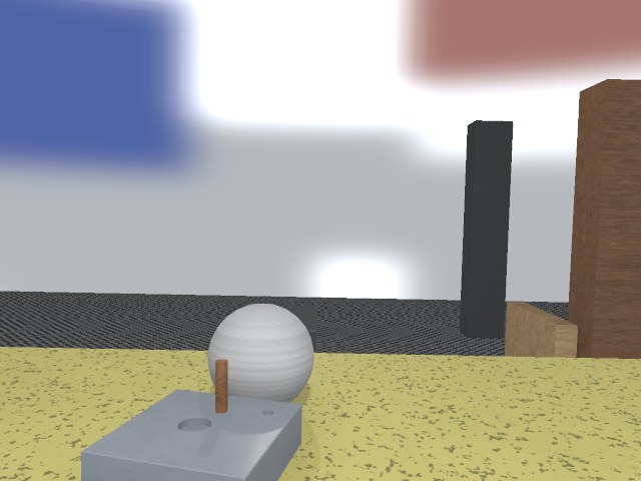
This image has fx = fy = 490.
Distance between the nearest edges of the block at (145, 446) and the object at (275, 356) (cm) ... 0.7
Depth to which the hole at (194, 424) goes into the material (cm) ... 0.4
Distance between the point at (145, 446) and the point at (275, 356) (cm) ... 8.8
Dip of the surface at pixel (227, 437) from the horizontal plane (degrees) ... 0
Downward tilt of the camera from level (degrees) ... 3
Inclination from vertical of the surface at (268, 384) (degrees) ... 12
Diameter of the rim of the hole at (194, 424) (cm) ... 1.6
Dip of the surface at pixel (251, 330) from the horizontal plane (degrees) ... 48
